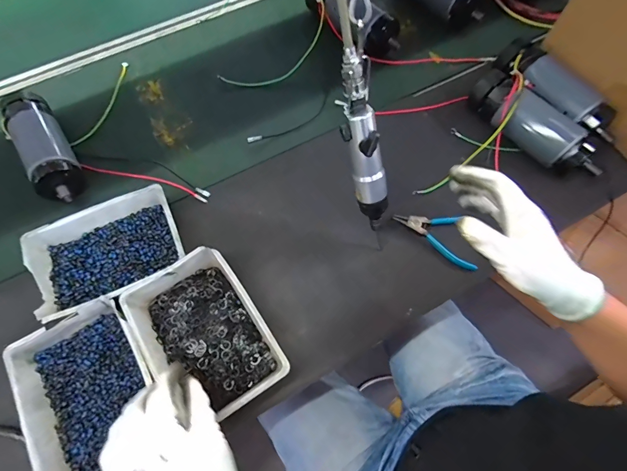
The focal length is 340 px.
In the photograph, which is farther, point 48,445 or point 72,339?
point 72,339

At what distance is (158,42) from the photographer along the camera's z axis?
75.1 cm

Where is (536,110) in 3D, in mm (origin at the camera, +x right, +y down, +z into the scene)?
(369, -206, 563)

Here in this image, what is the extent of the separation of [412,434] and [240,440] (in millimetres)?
478

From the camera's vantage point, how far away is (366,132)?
387 mm

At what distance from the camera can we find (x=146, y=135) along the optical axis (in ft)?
2.101

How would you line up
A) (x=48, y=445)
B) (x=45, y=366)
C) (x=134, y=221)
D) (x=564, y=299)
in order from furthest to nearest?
1. (x=134, y=221)
2. (x=45, y=366)
3. (x=48, y=445)
4. (x=564, y=299)

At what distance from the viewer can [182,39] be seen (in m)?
0.749

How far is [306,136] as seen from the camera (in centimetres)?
61.3

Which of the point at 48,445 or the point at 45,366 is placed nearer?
the point at 48,445

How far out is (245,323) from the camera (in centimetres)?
47.0

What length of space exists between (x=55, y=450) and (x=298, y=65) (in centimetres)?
70.3

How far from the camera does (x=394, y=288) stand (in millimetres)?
506

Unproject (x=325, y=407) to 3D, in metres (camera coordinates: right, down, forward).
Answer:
(0.020, 0.282, 0.557)

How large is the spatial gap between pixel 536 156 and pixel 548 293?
1.082 feet

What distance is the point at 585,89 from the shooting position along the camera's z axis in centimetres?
58.8

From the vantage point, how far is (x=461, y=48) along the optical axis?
2.597 ft

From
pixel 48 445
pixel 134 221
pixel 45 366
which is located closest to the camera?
pixel 48 445

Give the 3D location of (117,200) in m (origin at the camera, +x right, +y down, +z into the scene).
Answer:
(-0.296, -0.053, 0.513)

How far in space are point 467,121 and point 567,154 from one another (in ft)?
0.560

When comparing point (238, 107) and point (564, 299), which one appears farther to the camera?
point (238, 107)

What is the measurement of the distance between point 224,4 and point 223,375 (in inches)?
31.39

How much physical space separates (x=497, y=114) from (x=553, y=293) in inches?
14.73
